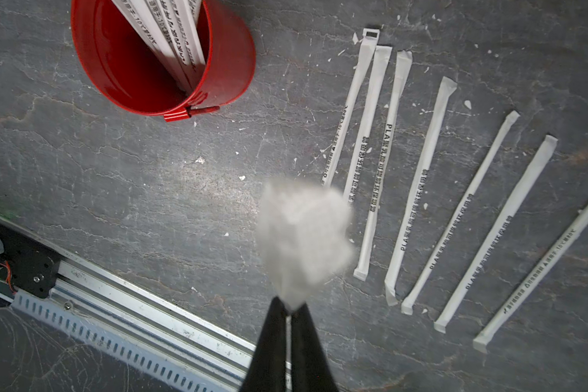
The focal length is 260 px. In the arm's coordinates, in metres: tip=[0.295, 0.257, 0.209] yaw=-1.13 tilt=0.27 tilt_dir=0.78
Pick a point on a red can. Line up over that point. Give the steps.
Red can: pixel (123, 68)
Going straight down, the gripper lands at: (311, 170)
Error right in the picture ≈ -0.140 m
Error up in the picture ≈ 0.092 m
Picture right, in the arm's axes = (cos(yaw), sin(yaw)) = (cos(-1.13), sin(-1.13)) = (0.427, -0.904)
Picture up, in the arm's axes = (-sin(yaw), cos(yaw)) = (0.904, 0.427)
Move = error right × picture right + error up × picture up = -0.140 × (0.427, -0.904) + 0.092 × (0.904, 0.427) = (0.023, 0.166) m
Goal = tip + move = (0.295, 0.257) + (0.023, 0.166) = (0.318, 0.423) m
Length of the move = √(0.023² + 0.166²) = 0.168 m
Already lined up (within 0.02 m)? 0.168 ≥ 0.02, so no
